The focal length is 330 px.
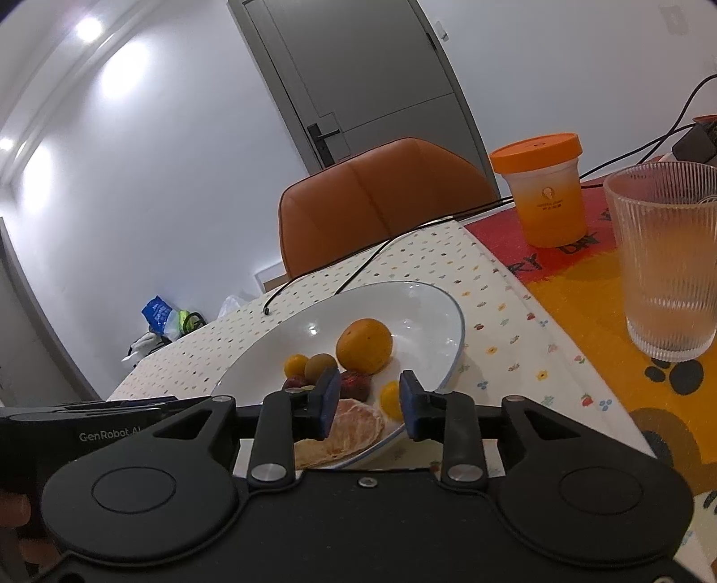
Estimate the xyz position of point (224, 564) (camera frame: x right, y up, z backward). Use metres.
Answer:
(-0.020, -0.038, -0.033)

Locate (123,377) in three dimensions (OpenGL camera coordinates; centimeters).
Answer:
(-199.8, -66.1, -213.6)

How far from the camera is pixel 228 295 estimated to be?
1.87 m

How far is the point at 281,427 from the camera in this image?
74 mm

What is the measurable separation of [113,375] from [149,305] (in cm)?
107.5

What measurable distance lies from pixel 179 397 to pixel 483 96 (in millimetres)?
1554

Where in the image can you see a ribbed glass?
(667, 260)

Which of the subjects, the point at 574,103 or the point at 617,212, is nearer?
the point at 617,212

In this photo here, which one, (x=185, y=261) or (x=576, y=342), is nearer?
(x=576, y=342)

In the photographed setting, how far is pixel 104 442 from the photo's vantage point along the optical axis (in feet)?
0.37

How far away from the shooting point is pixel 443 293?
0.24 metres

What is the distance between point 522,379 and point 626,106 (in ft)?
2.52

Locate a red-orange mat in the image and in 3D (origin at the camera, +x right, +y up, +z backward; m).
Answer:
(577, 291), at (0.171, 0.004, -0.235)

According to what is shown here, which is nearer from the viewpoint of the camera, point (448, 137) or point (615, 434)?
point (615, 434)

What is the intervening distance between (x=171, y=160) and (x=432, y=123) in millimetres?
1438

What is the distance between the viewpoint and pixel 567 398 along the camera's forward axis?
15.3cm

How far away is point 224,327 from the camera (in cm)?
52.5

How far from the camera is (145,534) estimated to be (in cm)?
3.3

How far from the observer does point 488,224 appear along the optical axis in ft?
1.44
